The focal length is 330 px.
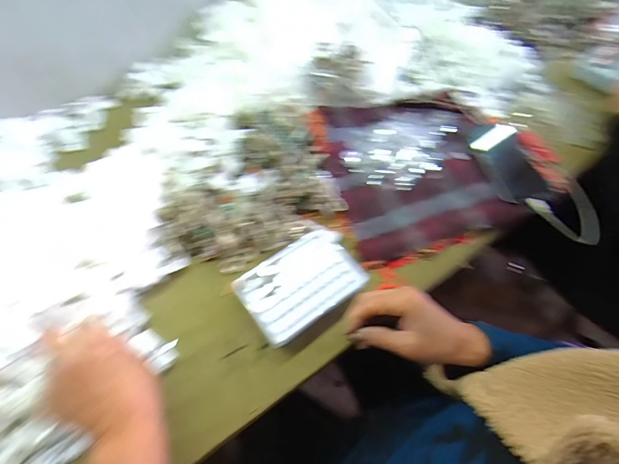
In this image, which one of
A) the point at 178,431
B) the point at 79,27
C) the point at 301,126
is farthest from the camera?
the point at 79,27

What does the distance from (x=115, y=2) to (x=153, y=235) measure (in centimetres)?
48.1

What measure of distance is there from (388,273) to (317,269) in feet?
0.314

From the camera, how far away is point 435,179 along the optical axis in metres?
0.510

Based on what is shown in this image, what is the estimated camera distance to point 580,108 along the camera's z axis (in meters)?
0.629

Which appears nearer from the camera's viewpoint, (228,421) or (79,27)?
(228,421)

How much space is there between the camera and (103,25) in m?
0.626

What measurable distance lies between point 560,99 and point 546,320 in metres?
0.789

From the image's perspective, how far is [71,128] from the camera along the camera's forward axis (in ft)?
1.984

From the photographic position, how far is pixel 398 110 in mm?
597

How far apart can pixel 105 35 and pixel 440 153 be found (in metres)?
0.656

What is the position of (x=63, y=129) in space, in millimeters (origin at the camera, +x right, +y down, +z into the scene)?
(-442, -184, 600)

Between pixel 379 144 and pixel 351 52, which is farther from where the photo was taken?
pixel 351 52

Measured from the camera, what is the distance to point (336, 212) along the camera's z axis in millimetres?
484

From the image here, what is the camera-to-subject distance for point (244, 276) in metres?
0.409

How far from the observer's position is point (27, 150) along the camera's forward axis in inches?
22.25

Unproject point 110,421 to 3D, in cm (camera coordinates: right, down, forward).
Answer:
(-16.0, 15.2, 26.8)

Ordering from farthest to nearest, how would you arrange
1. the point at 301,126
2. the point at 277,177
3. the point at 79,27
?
the point at 79,27 > the point at 301,126 > the point at 277,177

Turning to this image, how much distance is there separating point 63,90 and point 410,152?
2.210 feet

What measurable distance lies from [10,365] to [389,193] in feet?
1.593

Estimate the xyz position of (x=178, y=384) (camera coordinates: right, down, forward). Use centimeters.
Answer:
(-13.9, 16.2, 35.6)

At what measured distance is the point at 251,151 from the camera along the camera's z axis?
51.4cm

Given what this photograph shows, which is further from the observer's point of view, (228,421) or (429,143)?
(429,143)
